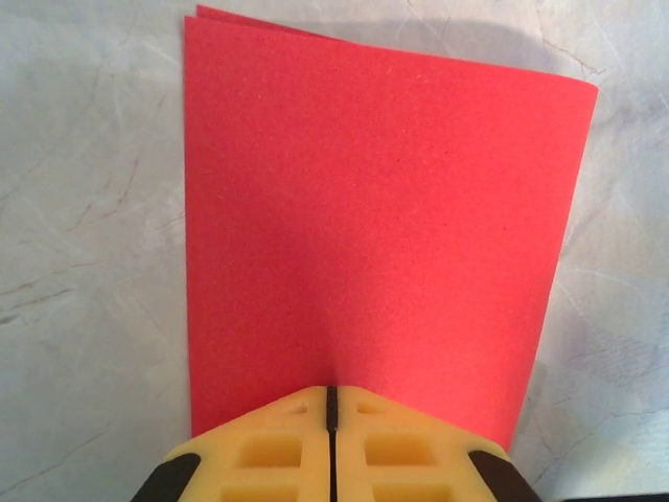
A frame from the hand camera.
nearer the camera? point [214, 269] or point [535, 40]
Point [214, 269].
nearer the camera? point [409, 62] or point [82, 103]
Point [82, 103].
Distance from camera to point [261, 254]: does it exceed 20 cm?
No.
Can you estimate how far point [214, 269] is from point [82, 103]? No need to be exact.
About 3 cm.
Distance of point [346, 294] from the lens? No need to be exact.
About 9 cm.
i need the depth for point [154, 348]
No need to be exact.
About 7 cm.
